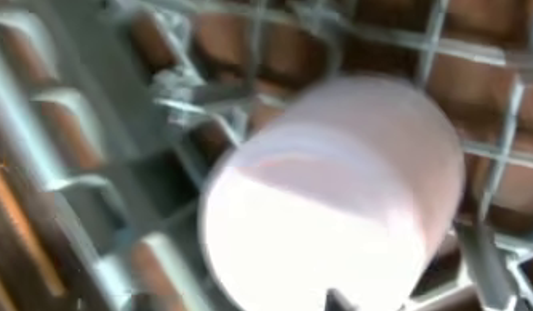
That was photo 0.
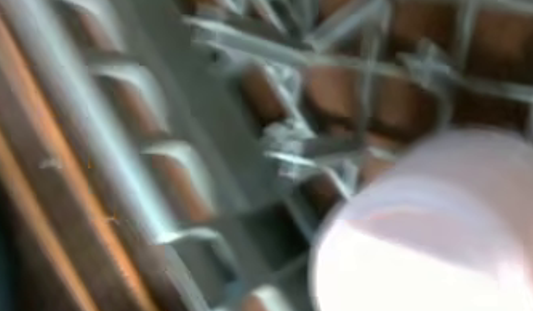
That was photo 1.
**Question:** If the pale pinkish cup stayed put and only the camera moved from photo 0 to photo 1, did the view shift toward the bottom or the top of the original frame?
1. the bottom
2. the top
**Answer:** 2. the top

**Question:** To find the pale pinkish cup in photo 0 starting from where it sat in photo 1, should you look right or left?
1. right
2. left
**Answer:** 2. left

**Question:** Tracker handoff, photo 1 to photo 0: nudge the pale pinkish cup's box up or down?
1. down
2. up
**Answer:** 2. up

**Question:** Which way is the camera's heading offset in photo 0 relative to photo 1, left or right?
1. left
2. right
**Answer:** 2. right

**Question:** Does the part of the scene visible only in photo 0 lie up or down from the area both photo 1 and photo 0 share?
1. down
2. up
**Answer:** 1. down

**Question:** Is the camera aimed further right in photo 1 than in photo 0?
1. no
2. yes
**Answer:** 1. no

